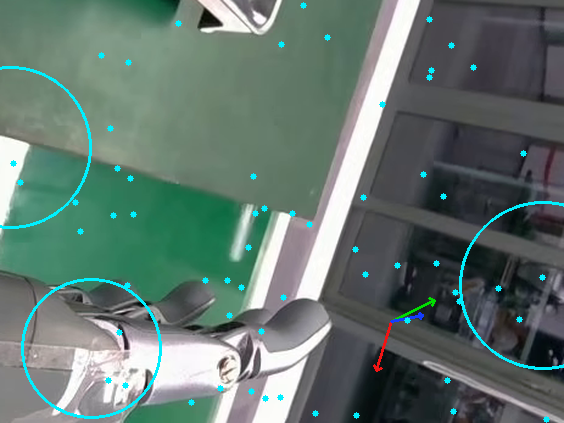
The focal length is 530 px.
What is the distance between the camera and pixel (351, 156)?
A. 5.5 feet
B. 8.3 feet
B.

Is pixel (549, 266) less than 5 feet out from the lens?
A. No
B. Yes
A.

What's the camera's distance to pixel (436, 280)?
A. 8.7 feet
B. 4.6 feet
A.

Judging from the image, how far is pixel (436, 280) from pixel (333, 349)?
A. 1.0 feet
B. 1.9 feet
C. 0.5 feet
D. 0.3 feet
B.

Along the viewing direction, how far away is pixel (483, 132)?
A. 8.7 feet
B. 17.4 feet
A.

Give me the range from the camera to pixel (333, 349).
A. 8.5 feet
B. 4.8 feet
A.

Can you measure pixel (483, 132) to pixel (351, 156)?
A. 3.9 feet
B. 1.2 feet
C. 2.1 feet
C.

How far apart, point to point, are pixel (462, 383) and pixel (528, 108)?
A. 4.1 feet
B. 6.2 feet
A.

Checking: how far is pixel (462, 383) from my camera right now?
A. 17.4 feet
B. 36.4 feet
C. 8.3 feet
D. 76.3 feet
C.

